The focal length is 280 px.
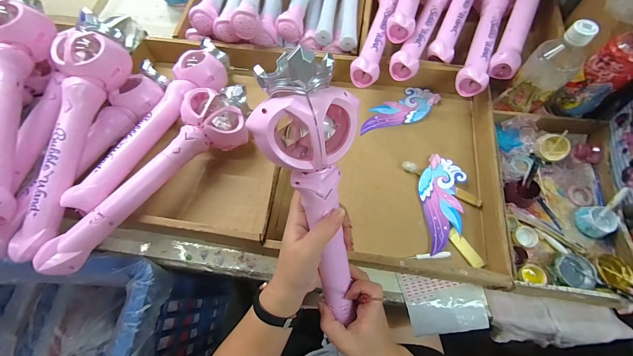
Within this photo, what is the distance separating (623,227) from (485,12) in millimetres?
444

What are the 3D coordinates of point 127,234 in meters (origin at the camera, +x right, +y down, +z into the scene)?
(-0.315, 0.094, 0.461)

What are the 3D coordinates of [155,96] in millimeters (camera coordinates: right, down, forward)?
(-283, -144, 489)

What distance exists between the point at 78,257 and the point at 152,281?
0.316 feet

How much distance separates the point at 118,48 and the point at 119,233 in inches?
11.72

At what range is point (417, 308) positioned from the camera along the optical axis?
1.342 feet

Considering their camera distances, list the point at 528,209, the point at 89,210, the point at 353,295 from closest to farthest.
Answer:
the point at 353,295 < the point at 89,210 < the point at 528,209

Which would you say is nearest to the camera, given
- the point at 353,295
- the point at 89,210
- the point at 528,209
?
the point at 353,295

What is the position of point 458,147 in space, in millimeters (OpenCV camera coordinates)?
(261, -56, 511)

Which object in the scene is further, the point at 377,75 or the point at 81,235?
the point at 377,75

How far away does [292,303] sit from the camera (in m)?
0.318

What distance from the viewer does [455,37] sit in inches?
20.66

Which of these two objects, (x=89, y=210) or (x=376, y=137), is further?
(x=376, y=137)

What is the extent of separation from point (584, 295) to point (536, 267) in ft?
0.193

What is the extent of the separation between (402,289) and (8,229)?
0.546m

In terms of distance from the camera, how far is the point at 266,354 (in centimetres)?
32.6

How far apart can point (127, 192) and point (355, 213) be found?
346mm

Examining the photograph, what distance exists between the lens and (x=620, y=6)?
391 mm

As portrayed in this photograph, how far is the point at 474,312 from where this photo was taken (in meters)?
0.403

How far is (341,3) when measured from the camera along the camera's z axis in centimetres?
58.5

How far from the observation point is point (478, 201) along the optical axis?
45.9cm

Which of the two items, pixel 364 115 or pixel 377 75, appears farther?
pixel 364 115

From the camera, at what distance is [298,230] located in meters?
0.301
